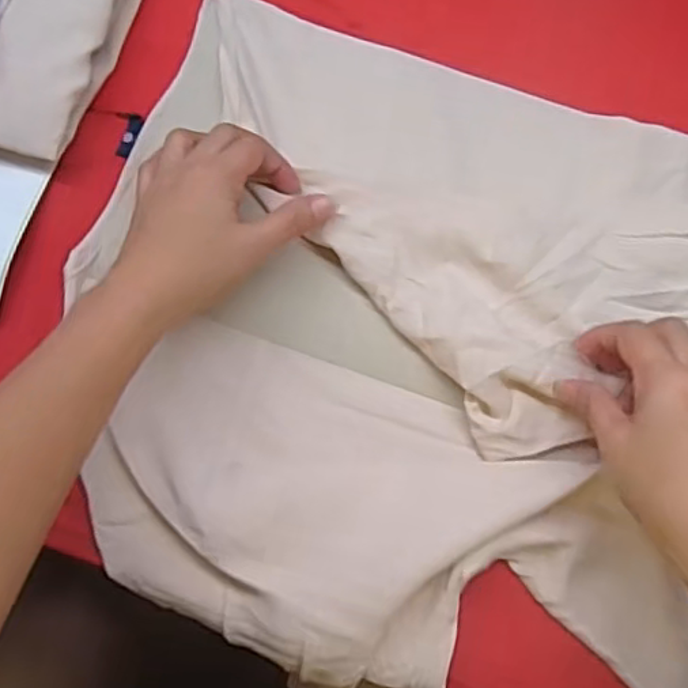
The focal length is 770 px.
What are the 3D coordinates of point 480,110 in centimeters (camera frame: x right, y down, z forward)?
(8.6, -14.5, 46.5)

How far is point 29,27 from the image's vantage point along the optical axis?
0.47 m

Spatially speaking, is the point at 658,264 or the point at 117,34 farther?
the point at 117,34

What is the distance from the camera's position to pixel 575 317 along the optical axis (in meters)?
0.43

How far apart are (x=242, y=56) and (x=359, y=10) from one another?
0.284 feet

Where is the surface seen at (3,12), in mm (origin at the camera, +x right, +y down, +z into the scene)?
(-202, -199, 466)

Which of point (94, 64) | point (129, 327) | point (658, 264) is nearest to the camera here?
point (129, 327)

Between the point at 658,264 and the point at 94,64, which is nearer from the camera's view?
the point at 658,264

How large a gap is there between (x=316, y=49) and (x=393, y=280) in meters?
0.16

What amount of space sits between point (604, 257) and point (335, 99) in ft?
0.64

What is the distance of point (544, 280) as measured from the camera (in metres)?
0.43

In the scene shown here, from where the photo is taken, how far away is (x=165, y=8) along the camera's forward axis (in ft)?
1.64

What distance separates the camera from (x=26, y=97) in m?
0.46

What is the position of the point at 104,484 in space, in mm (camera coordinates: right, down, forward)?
(-131, 77, 436)

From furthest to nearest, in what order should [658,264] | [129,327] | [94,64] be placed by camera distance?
1. [94,64]
2. [658,264]
3. [129,327]

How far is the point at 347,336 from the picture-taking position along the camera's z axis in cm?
45.6

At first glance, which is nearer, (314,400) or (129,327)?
(129,327)

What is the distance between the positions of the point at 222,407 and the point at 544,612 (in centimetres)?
21.3

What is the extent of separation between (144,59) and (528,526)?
1.217ft

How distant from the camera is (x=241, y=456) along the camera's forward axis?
436mm

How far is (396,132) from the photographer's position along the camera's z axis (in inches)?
18.71

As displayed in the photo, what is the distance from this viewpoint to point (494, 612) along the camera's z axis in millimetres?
424

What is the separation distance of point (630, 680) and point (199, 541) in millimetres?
241
